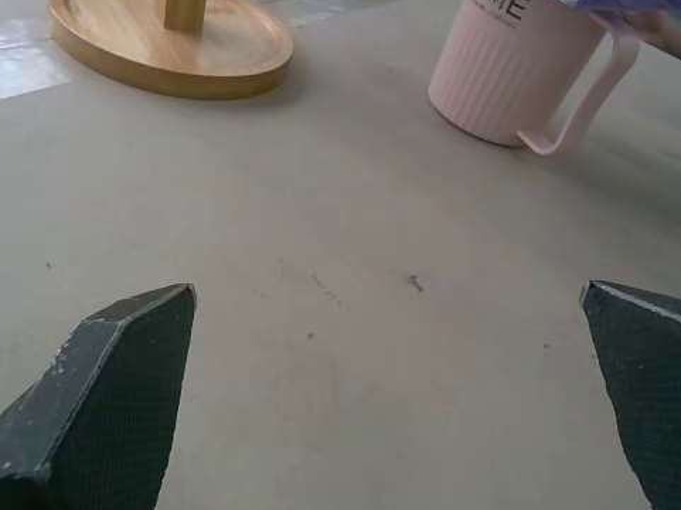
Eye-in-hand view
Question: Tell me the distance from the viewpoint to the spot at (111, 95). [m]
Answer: 0.248 m.

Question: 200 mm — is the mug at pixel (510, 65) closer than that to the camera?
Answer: Nope.

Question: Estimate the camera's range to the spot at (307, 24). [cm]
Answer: 38.0 cm.

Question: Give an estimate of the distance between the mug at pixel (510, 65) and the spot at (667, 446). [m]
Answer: 0.251 m.

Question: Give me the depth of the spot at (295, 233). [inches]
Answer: 8.5 in.

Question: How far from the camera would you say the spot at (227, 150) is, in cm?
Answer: 24.4 cm.

